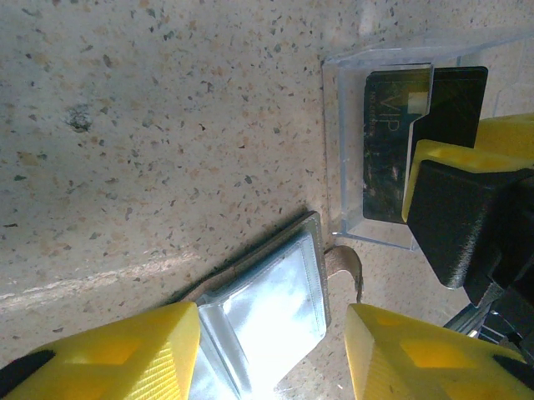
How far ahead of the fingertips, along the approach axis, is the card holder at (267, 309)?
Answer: about 5.9 centimetres
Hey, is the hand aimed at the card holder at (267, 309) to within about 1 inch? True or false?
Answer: false
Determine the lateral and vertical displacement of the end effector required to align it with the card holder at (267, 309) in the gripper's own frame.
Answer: left 0.2 centimetres and down 5.7 centimetres
